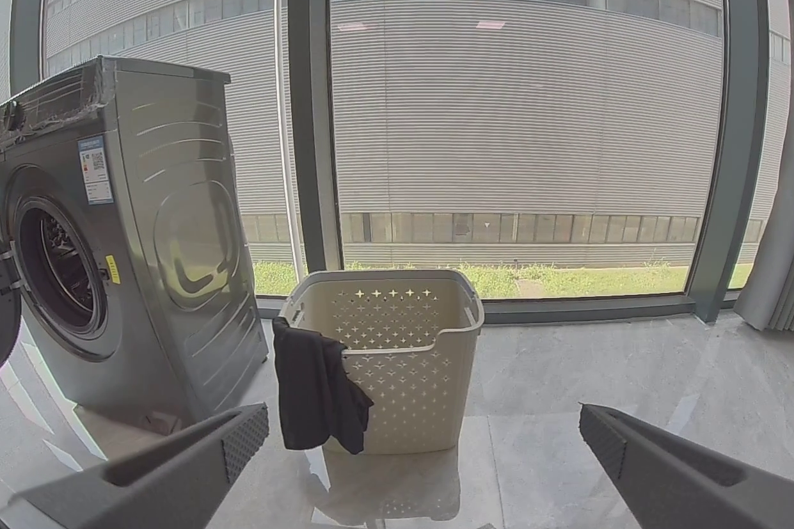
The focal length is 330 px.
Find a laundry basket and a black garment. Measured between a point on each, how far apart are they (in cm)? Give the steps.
Laundry basket: at (408, 324), depth ≈ 81.7 cm
Black garment: at (322, 403), depth ≈ 55.7 cm
Offset in the image plane ≈ 17.4 cm
Depth offset = 81.7 − 55.7 = 26.0 cm
Total distance = √(offset in the image plane² + depth offset²) = √(17.4² + 26.0²) = 31.3 cm
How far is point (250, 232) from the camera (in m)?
1.12
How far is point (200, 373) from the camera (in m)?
0.63
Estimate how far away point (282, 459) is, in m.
0.64
